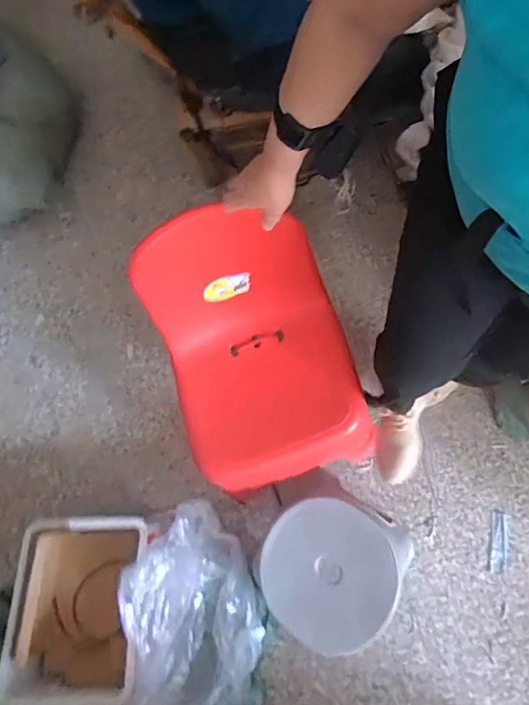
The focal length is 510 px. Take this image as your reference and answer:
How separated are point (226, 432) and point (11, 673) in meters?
0.559

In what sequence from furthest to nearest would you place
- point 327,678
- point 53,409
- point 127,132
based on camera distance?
point 127,132, point 53,409, point 327,678

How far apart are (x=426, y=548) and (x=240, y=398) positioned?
1.837 feet

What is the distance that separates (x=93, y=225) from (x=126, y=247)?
0.358ft

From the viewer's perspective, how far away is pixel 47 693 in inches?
43.30

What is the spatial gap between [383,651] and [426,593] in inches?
5.58

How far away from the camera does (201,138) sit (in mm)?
1261

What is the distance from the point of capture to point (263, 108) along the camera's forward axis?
1.176 metres

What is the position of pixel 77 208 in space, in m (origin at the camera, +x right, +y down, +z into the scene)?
(-0.529, -0.433, 1.520)

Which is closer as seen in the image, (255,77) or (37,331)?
(255,77)

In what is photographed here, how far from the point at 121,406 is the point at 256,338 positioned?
0.511m

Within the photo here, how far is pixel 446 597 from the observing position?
115.9cm

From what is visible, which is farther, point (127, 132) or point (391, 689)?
point (127, 132)

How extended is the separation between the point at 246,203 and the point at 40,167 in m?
1.085

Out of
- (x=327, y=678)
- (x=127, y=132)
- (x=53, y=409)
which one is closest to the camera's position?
(x=327, y=678)

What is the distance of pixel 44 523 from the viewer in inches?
45.32

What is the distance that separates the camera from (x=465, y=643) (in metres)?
1.139

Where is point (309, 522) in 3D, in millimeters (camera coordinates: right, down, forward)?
(94, 302, 1012)

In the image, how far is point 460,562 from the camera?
1170 millimetres

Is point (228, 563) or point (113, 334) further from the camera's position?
point (113, 334)

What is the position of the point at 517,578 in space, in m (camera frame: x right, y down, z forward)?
(0.566, 0.486, 1.146)

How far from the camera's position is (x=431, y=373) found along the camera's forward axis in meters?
0.698

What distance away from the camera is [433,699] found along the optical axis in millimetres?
1128
